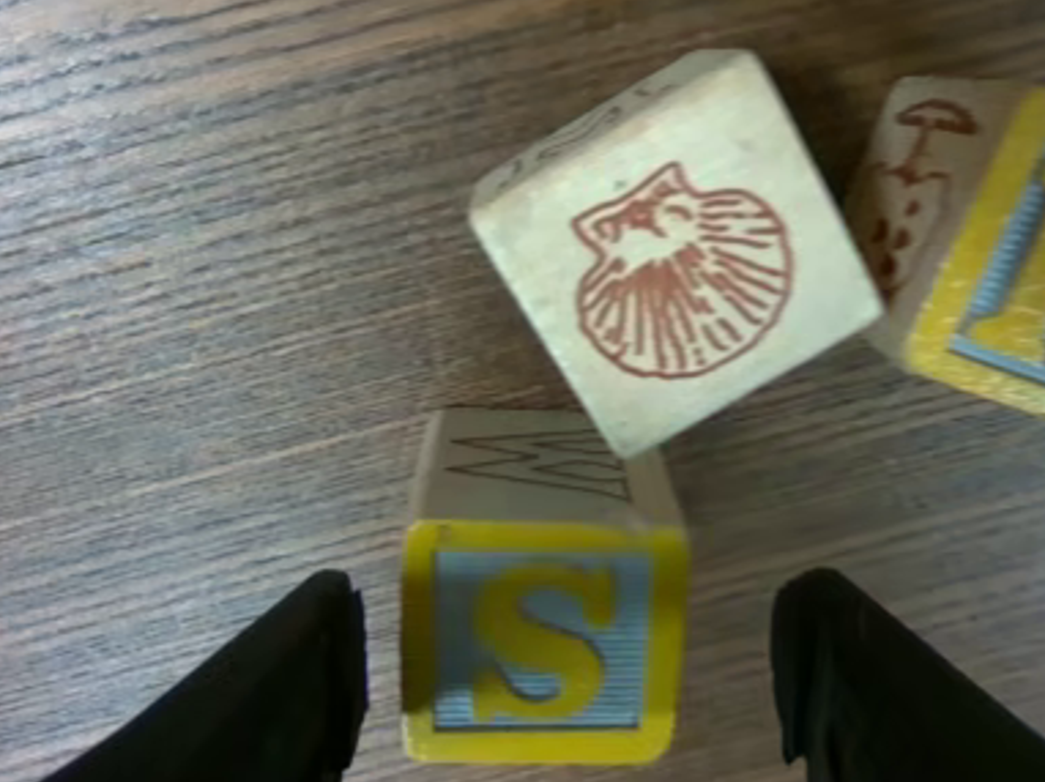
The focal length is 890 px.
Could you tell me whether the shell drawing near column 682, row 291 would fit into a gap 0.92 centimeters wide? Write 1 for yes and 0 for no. 0
